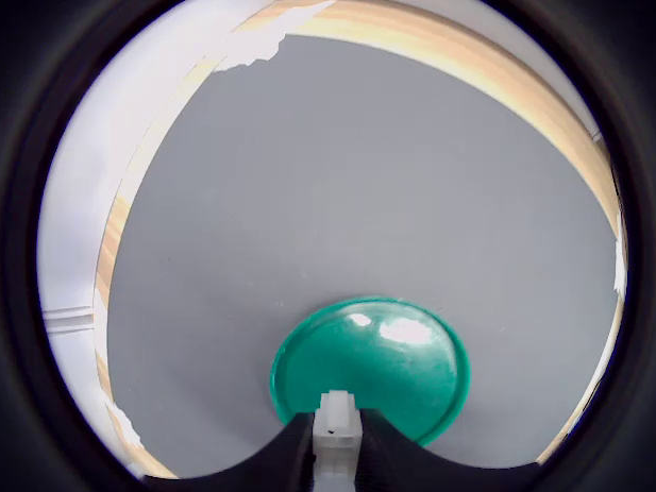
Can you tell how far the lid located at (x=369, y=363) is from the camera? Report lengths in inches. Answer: 4.5
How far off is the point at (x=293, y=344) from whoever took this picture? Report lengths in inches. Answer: 4.6
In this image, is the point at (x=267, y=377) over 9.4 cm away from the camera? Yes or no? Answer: yes
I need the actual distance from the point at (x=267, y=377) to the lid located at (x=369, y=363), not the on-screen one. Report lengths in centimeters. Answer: 4.7
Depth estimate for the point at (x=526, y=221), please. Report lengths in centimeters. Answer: 11.1
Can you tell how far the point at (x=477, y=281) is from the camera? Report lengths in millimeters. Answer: 113
